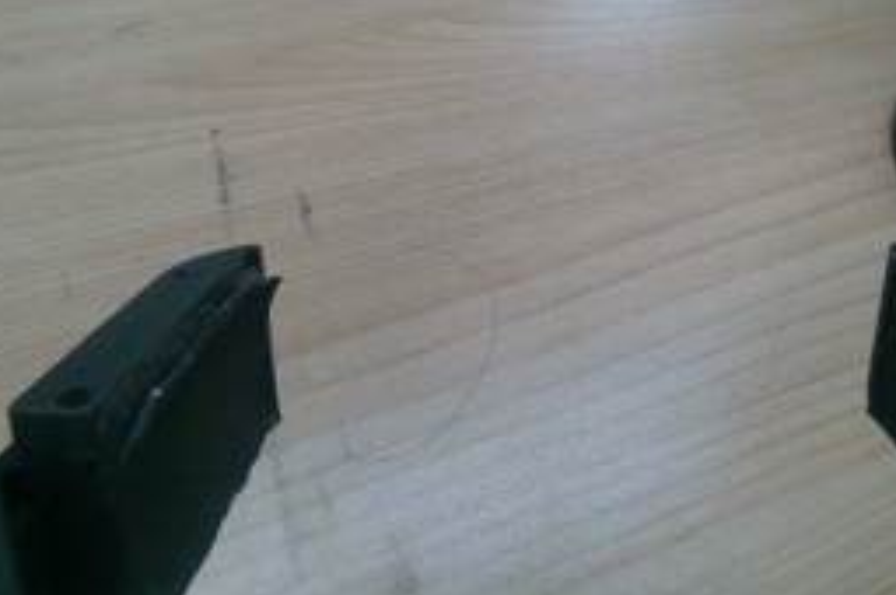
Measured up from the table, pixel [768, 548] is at 0.0 centimetres.
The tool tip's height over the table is 7.6 centimetres.
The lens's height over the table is 17.4 centimetres.
